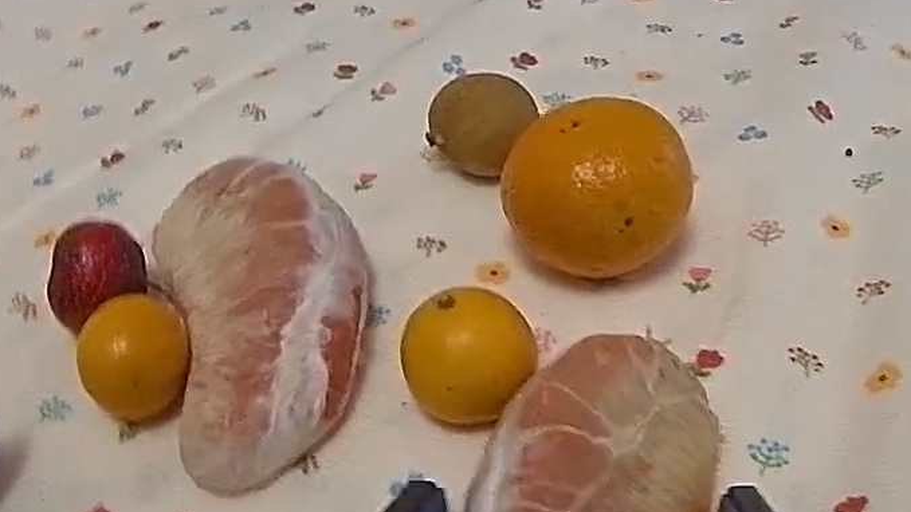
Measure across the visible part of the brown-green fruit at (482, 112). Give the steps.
Actual size ≈ 2.6 cm
Edge pixels: (448, 164), (506, 76)
Size in pixels = sqrt((506 - 448)^2 + (164 - 76)^2) = 105 px
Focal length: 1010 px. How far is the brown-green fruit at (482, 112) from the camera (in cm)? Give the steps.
Distance = focal length * actual size / size in pixels = 1010 * 2.6 / 105 = 25.0 cm
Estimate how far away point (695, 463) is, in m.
0.15
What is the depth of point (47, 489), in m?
0.18
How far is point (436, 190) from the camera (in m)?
0.25
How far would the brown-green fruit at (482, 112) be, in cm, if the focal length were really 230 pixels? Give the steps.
Distance = focal length * actual size / size in pixels = 230 * 2.6 / 105 = 5.7 cm
